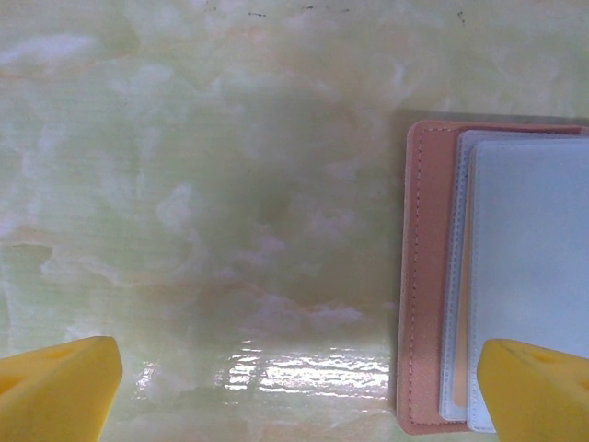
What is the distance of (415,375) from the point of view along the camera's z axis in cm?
12.6

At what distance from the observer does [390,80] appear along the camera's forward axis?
119mm

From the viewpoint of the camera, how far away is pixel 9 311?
0.376 ft

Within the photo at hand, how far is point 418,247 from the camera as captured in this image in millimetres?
122

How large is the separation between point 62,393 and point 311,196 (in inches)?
3.25

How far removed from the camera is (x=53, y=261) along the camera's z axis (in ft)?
0.38

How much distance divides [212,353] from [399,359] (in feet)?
0.21

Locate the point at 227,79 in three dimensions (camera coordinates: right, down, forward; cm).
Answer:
(-2.1, -4.5, 11.5)

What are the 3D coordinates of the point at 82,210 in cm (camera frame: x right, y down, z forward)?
(-6.7, -0.3, 11.4)

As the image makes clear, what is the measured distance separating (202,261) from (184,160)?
33mm

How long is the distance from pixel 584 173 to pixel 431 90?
0.06 m

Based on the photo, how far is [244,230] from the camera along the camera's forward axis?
11.8cm

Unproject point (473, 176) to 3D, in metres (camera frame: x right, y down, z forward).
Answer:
(0.058, -0.014, 0.117)

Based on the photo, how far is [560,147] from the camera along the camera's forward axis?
114 millimetres

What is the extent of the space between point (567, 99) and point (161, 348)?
16.2 cm

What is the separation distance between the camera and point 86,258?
0.12 metres

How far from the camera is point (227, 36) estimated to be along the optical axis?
114mm

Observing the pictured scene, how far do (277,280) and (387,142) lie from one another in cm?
5.9
